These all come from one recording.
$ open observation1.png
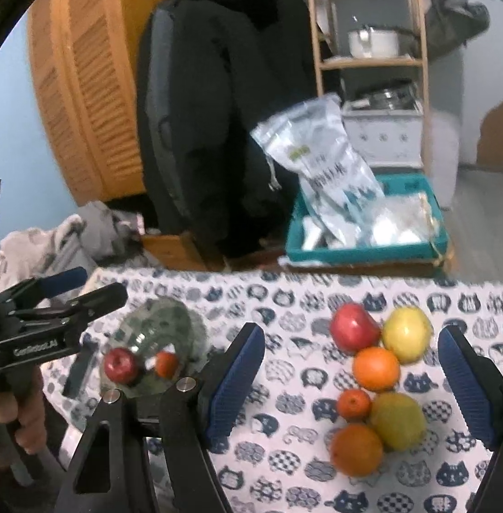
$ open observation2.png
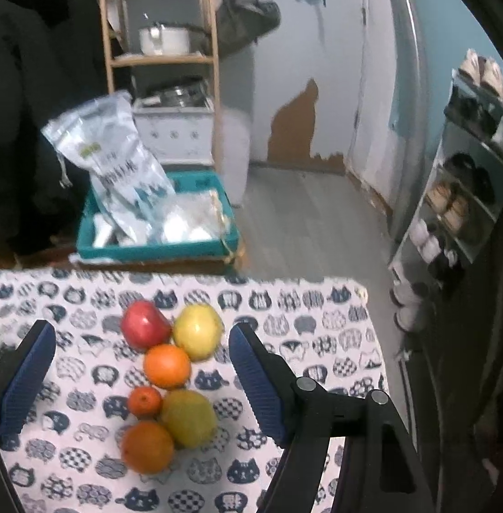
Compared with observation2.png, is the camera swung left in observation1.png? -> yes
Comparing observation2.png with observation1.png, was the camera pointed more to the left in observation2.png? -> no
